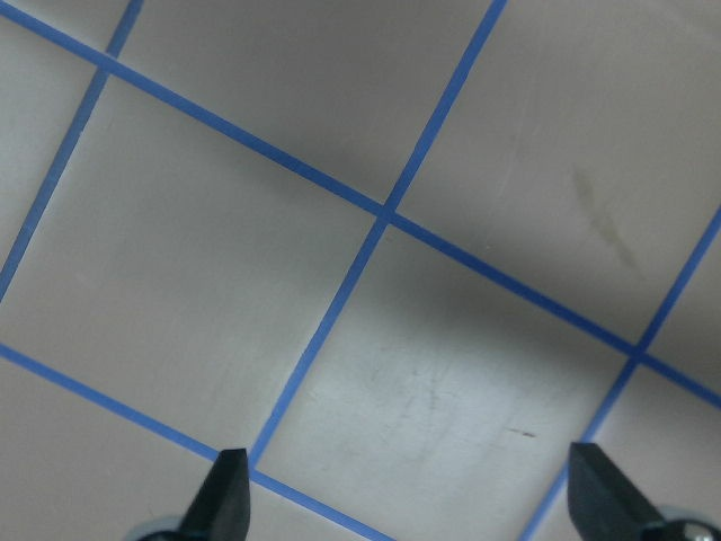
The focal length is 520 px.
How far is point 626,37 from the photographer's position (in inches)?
17.14

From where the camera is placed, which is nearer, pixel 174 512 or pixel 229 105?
pixel 229 105

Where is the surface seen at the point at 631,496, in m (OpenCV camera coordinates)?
(0.060, 0.050, 0.117)

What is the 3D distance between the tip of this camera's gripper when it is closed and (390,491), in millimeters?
341

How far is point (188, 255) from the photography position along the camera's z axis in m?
0.437

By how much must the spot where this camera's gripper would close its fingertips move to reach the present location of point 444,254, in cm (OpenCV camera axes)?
(5.7, -7.3, 28.6)

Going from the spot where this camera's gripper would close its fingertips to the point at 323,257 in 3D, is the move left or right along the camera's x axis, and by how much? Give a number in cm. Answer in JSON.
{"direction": "left", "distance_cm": 4.6}

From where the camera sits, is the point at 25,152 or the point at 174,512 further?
the point at 174,512

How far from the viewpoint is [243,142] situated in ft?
1.403

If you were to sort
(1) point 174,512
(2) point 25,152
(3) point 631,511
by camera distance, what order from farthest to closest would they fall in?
(1) point 174,512
(2) point 25,152
(3) point 631,511

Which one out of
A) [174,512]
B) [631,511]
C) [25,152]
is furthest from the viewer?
[174,512]

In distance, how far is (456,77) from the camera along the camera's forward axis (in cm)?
43.2

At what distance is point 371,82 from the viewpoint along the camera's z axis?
42.9cm

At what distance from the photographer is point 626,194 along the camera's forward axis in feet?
1.477

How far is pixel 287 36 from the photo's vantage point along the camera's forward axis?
1.381 feet

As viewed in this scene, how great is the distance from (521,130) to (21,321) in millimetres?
449

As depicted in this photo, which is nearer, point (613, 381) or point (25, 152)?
point (25, 152)

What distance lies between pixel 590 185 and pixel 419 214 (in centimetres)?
15.0

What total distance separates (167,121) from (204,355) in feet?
0.646

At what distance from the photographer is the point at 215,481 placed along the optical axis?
126 mm

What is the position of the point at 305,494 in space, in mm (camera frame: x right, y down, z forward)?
(-51, 198, 466)

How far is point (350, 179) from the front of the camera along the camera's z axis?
0.436 meters

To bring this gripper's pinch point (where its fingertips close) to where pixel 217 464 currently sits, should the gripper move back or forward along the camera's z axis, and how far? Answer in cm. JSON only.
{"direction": "back", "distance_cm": 2.6}

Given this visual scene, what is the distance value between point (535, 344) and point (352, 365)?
163 millimetres

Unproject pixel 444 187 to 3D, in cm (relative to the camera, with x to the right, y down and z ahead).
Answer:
(6.8, -7.2, 44.1)

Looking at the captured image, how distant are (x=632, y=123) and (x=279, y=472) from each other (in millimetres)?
430

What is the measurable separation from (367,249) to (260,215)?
94 mm
